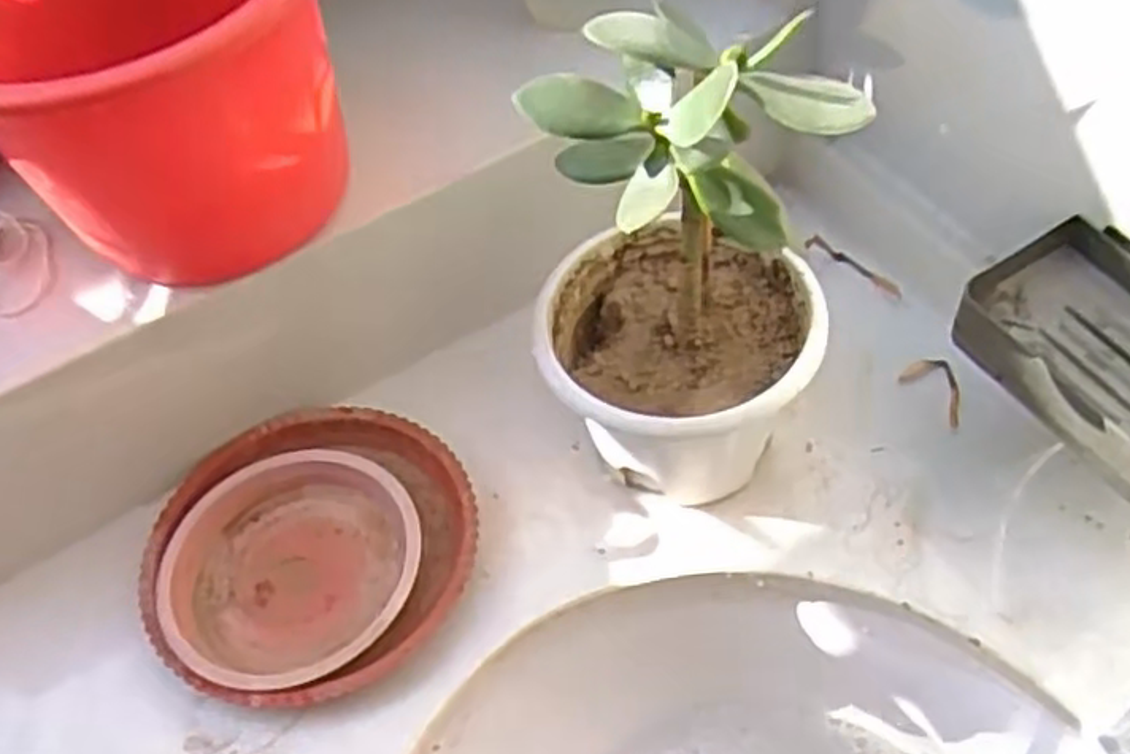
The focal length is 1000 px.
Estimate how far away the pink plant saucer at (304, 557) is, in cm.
52.2
